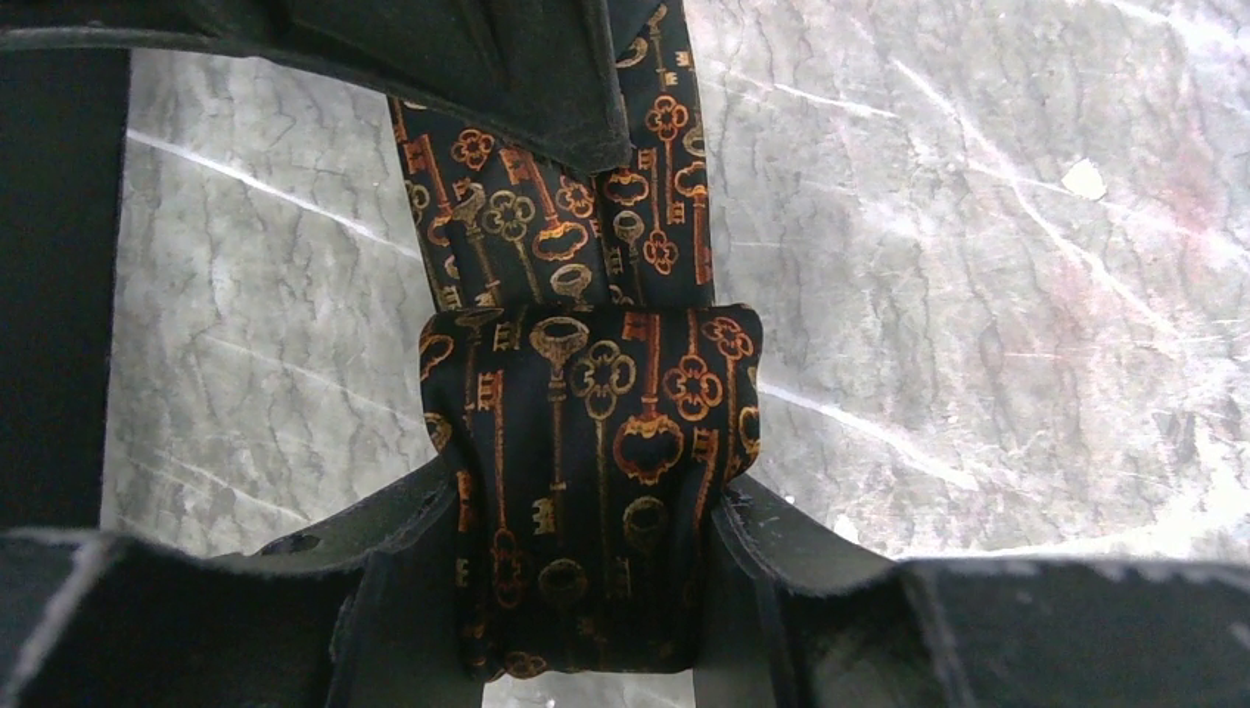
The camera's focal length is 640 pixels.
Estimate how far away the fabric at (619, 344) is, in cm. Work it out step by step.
True span ~ 6.3 cm
Endpoints: (422, 376), (758, 322)
Span in pixels = sqrt((758 - 422)**2 + (376 - 322)**2) = 340 px
Distance from the camera = focal length * true span / span in pixels = 640 * 6.3 / 340 = 11.9 cm
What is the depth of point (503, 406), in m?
0.11
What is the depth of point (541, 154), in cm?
14.5
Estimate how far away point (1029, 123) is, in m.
0.16
